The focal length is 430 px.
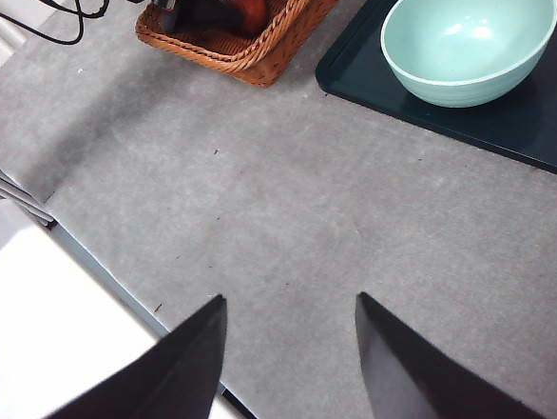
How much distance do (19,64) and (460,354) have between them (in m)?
0.733

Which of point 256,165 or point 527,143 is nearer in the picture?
point 527,143

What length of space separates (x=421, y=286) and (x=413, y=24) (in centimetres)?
21.8

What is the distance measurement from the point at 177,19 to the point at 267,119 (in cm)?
13.2

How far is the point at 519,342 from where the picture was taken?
10.14 inches

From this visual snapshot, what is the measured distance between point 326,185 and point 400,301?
11.5 cm

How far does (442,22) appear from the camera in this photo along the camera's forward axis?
14.32 inches

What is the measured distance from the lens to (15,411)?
376 mm

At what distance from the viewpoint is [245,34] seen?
463 millimetres

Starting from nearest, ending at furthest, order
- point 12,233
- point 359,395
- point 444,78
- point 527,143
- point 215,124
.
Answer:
1. point 359,395
2. point 527,143
3. point 444,78
4. point 215,124
5. point 12,233

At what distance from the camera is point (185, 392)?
0.089 m

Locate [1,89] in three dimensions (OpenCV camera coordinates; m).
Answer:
(-0.420, -0.182, 0.661)

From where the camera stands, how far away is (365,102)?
1.245 feet

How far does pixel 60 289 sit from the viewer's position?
42.2 cm

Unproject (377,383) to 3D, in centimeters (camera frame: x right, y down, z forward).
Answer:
(2.3, 4.0, 10.0)

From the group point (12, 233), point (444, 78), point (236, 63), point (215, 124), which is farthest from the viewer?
point (12, 233)

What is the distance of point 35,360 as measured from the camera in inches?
15.49

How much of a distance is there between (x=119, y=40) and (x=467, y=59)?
460 mm

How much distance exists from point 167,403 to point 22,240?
0.473m

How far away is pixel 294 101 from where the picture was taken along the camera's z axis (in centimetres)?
42.0

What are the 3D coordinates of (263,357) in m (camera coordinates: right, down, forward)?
(-0.011, 0.108, 0.314)

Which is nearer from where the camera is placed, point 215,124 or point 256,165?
point 256,165

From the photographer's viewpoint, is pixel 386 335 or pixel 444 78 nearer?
pixel 386 335
